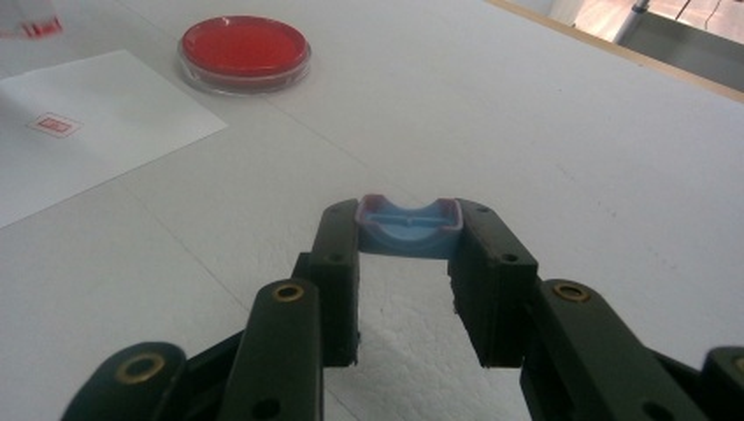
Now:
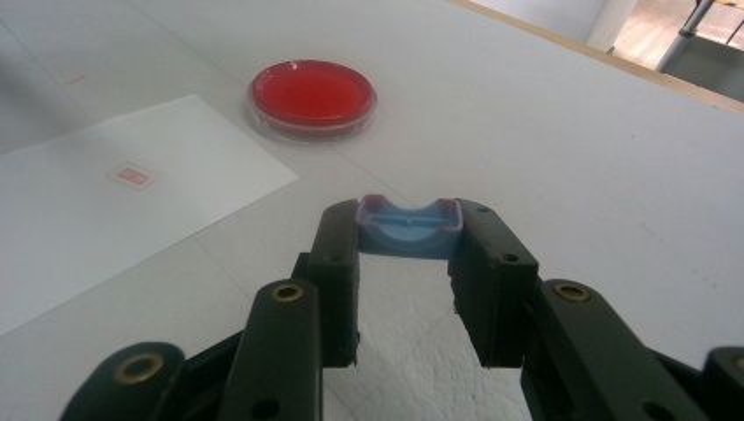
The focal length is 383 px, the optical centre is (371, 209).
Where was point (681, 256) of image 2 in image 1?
[590, 191]
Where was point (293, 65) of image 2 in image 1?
[226, 21]
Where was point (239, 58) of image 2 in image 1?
[174, 16]
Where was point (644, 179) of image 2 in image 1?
[566, 126]
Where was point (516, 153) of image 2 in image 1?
[447, 103]
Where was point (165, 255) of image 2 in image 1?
[86, 196]
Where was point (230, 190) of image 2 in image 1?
[157, 137]
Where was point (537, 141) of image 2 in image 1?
[469, 92]
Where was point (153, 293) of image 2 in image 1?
[72, 230]
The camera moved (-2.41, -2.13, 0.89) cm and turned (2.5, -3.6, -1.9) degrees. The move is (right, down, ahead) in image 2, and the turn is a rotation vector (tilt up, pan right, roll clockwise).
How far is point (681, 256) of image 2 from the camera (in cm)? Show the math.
Match in image 1: (590, 191)
Lens distortion: small
With the camera's turn undone = (590, 191) rotated by (-2.5, 3.6, 1.9) degrees = (623, 215)
Parallax in x = 623 − 681 = -58 px
Pixels from centre = 623 − 371 = 252 px
Depth = (focal length × move right − pixels from centre × move ahead) ÷ parallax = (383 × (-2.41) − 252 × 0.89) ÷ (-58) = (-923.03 − 224.28) ÷ (-58) = -1147.31 ÷ (-58) = 19.8 cm
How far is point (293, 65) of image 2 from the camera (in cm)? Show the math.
Match in image 1: (226, 21)
Lens distortion: small
With the camera's turn undone = (226, 21) rotated by (-2.5, 3.6, 1.9) degrees = (261, 41)
Parallax in x = 261 − 293 = -32 px
Pixels from centre = 261 − 371 = -110 px
Depth = (focal length × move right − pixels from centre × move ahead) ÷ parallax = (383 × (-2.41) − (-110) × 0.89) ÷ (-32) = (-923.03 − (-97.9)) ÷ (-32) = -825.13 ÷ (-32) = 25.8 cm
